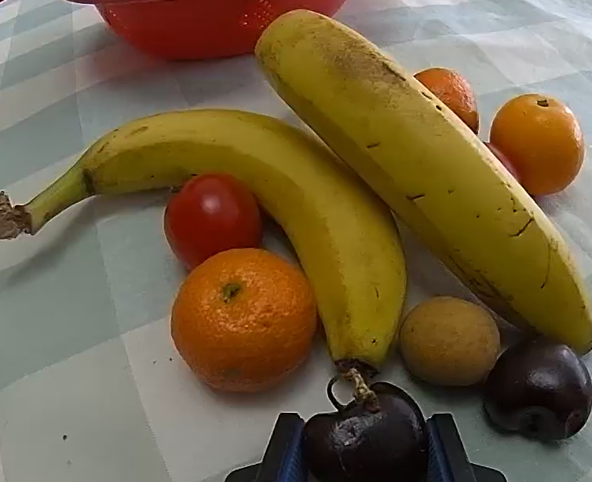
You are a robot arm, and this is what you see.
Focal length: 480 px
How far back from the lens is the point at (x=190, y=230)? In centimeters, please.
14.8 centimeters
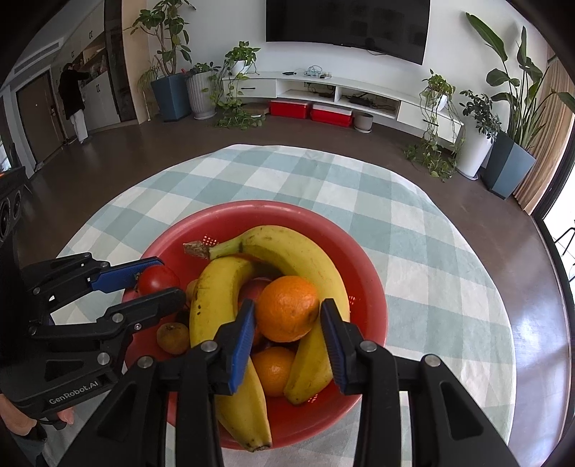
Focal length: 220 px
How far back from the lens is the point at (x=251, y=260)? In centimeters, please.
18.2 centimeters
